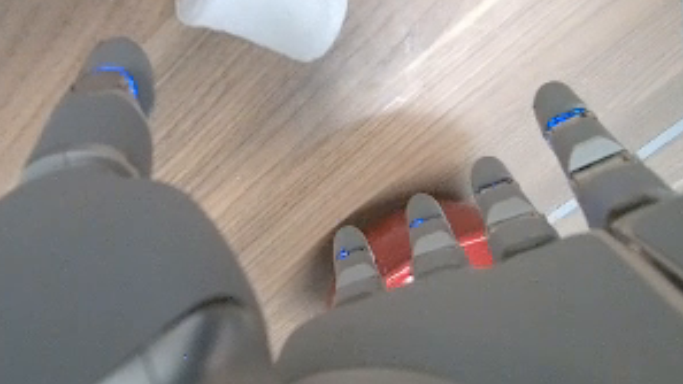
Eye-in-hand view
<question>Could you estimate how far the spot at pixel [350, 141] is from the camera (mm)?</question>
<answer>Maybe 279 mm.</answer>
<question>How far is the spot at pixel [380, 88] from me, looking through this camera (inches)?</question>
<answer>That's 10.2 in.</answer>
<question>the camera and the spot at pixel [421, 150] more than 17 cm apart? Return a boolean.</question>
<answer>true</answer>
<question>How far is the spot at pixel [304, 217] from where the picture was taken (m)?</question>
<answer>Somewhere near 0.312 m.</answer>
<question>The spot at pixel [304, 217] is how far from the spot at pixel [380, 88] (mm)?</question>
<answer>It comes to 92 mm.</answer>
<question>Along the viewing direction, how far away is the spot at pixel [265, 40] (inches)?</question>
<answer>About 7.0 in from the camera.</answer>
